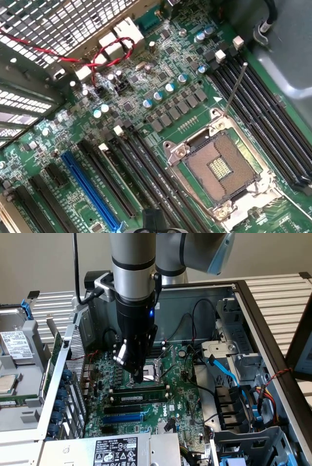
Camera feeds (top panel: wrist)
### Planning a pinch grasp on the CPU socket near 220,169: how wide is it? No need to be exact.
3 inches

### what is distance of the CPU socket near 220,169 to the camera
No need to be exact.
8 inches

